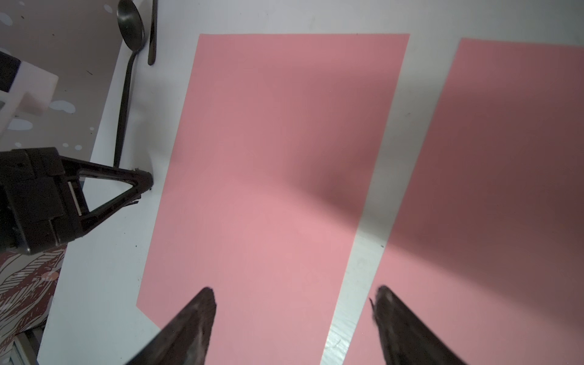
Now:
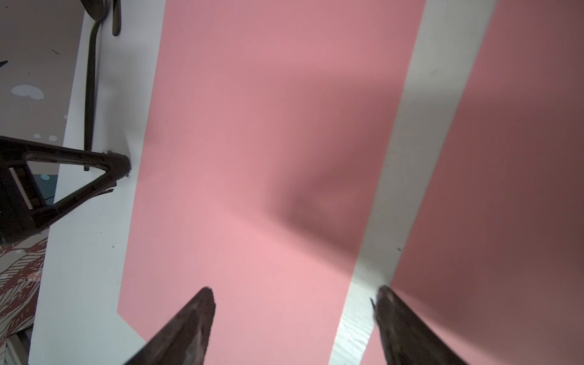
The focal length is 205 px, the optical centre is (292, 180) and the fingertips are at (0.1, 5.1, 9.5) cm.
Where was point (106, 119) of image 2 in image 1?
[135, 139]
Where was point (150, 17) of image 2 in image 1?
[182, 52]
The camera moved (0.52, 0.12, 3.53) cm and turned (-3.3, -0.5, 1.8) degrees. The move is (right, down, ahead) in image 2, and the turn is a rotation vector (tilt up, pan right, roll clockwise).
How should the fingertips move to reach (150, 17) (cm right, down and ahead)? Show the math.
Same point in image 1: (182, 52)
Lens distortion: small
Corrected for the turn = (182, 52) rotated by (3.3, 0.5, -1.8) degrees = (176, 39)
Parallax in x = 176 − 150 = 26 px
Pixels from centre = 176 − 292 = -116 px
Depth = (focal length × move right − pixels from centre × move ahead) ÷ parallax = (205 × 0.52 − (-116) × 3.53) ÷ 26 = (106.6 − (-409.48)) ÷ 26 = 516.08 ÷ 26 = 19.8 cm
Right of the camera ≈ -13.9 cm
Down from the camera ≈ -14.7 cm
From the fingertips = (right, down, depth) − fingertips = (-13.9, -14.7, 19.8) − (0.1, 5.1, 9.5) = (-14.0, -19.8, 10.3) cm
Between the fingers? no
